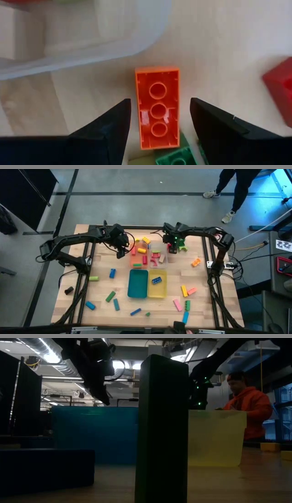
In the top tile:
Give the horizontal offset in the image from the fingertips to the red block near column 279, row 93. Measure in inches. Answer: Right 4.2in
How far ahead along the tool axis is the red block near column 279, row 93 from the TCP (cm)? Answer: About 2.2cm
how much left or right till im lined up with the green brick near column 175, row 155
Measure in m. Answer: Right 0.016m
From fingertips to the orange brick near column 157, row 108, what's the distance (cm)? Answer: About 0.6cm
